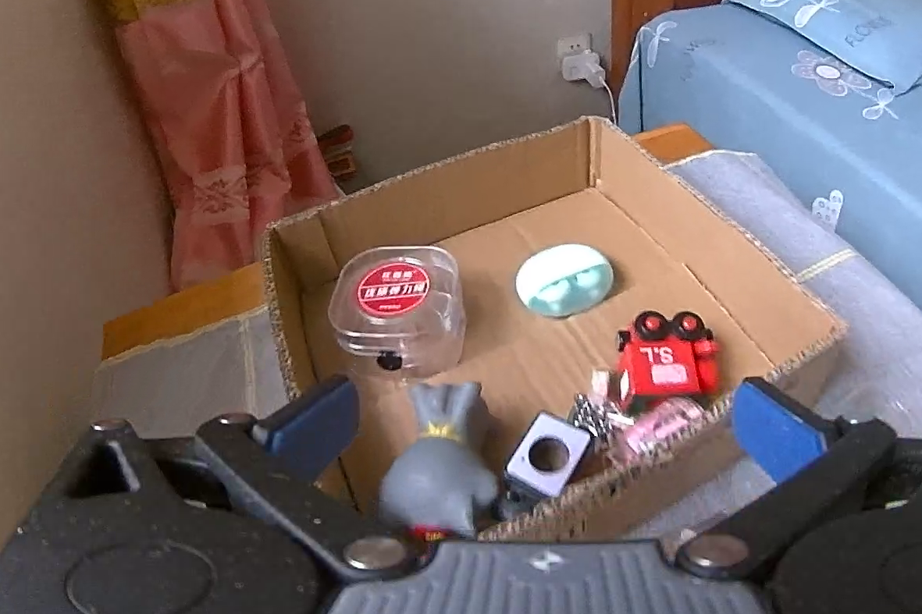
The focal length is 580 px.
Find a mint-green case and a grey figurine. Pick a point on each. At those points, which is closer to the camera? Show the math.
Mint-green case: at (565, 290), depth ≈ 34.3 cm
Grey figurine: at (436, 470), depth ≈ 23.4 cm
Depths: 23.4 < 34.3
Answer: grey figurine
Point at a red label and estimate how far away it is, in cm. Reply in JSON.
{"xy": [401, 310], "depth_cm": 30.6}
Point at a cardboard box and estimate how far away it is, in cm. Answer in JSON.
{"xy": [710, 220], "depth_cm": 32.9}
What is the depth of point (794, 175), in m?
0.80
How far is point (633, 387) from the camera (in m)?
0.28
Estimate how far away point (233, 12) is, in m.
0.65
